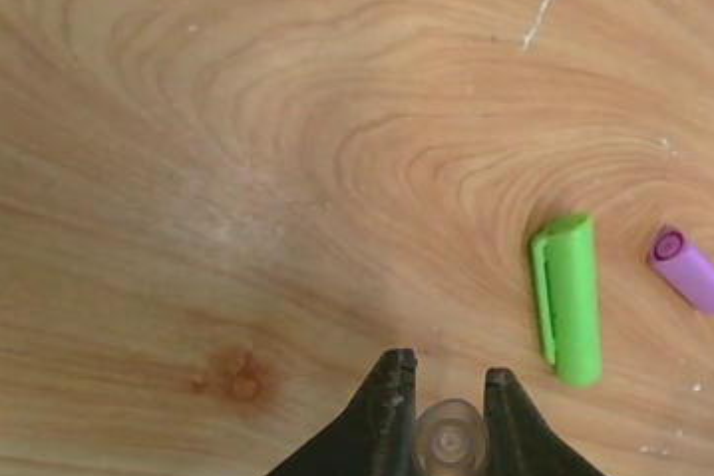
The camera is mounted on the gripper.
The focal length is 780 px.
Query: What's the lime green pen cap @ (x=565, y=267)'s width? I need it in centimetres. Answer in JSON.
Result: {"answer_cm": 1.4}
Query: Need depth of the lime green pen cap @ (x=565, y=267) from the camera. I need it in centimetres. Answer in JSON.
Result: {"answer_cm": 18.2}
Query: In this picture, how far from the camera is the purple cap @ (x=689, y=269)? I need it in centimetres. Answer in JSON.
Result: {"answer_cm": 20.8}
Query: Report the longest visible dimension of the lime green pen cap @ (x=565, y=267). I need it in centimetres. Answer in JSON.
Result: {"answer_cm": 4.2}
